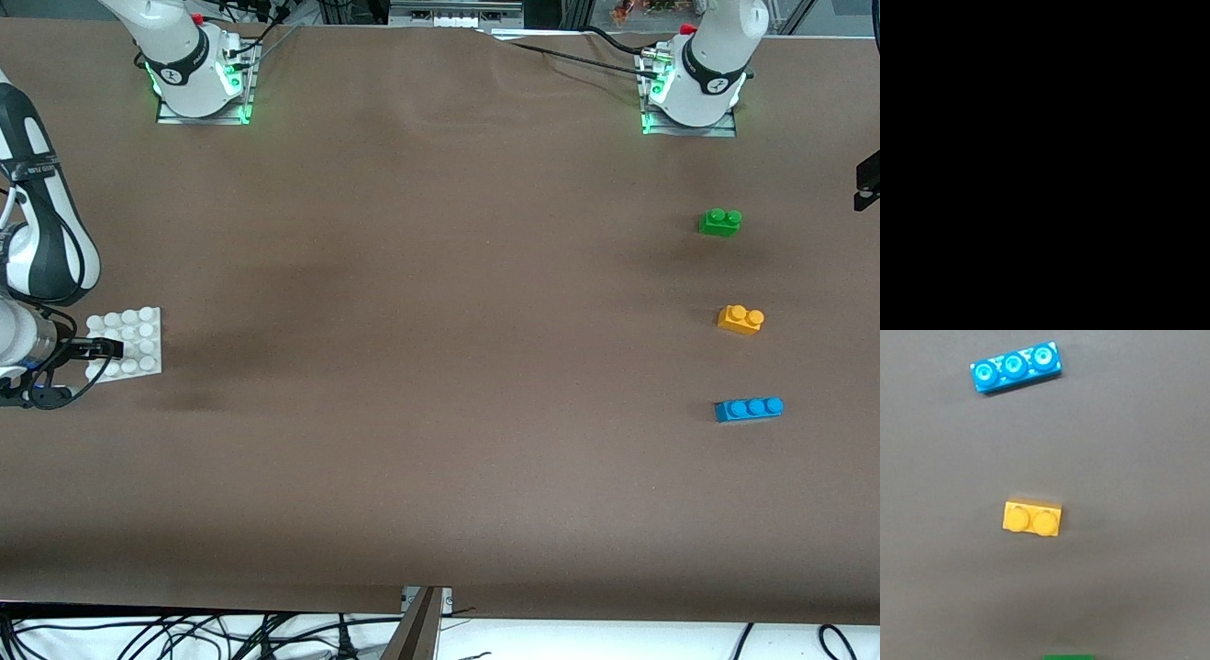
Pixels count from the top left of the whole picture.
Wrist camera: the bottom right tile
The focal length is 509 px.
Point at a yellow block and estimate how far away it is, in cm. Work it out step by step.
Location: (1032, 518)
Endpoints: (1003, 514), (1062, 521)
Span in the image = sqrt((1062 - 1003)^2 + (521 - 514)^2) = 59 px
Actual span ≈ 6.5 cm
Distance from the camera = focal length * actual span / span in the image = 509 * 6.5 / 59 = 56.1 cm
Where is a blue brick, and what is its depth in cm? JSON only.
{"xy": [1015, 368], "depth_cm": 53.4}
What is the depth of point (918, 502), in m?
0.60
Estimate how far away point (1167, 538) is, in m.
0.60
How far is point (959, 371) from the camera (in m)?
0.58
